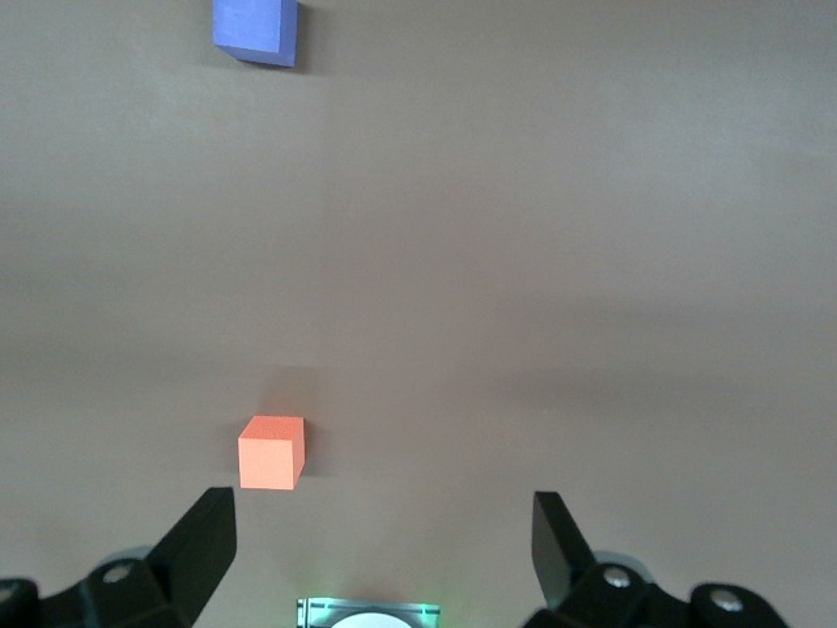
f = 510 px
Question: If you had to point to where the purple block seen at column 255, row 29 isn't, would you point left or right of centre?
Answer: right

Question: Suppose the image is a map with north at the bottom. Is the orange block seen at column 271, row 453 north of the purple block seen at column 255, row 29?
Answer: yes

